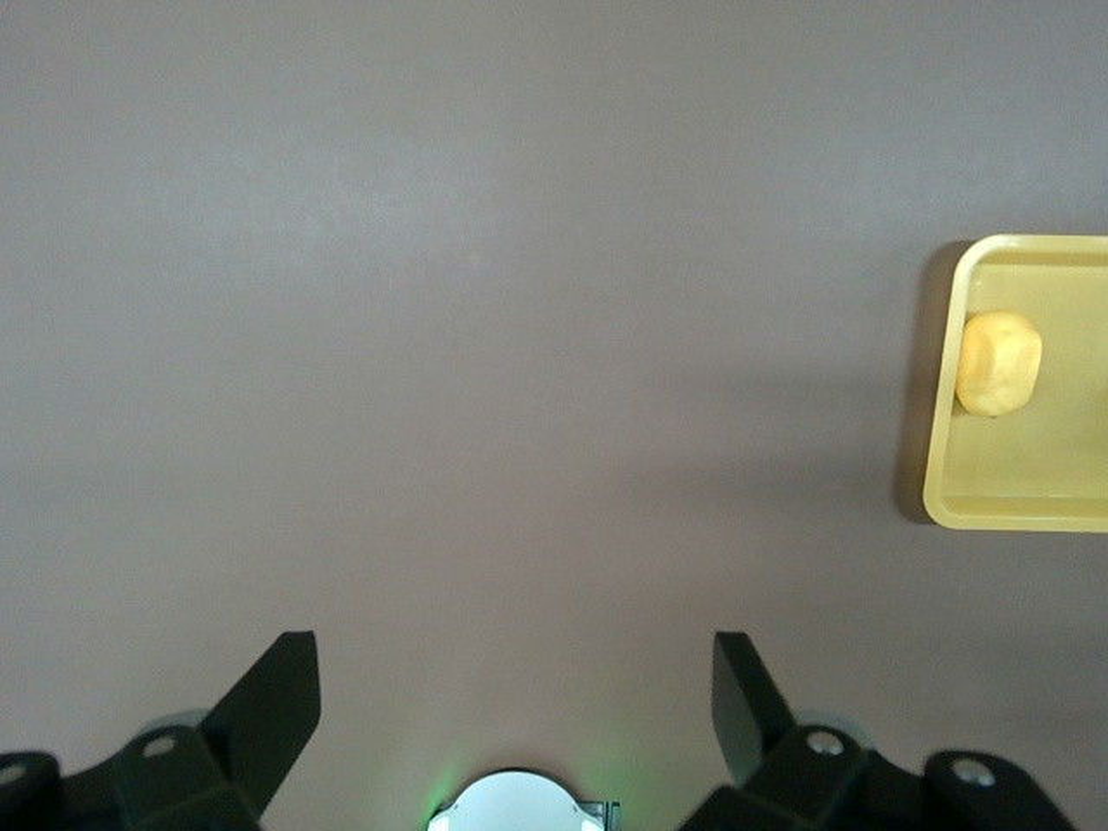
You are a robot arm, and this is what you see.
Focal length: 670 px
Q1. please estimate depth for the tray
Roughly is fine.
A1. ~597mm

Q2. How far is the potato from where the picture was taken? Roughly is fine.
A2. ~545mm

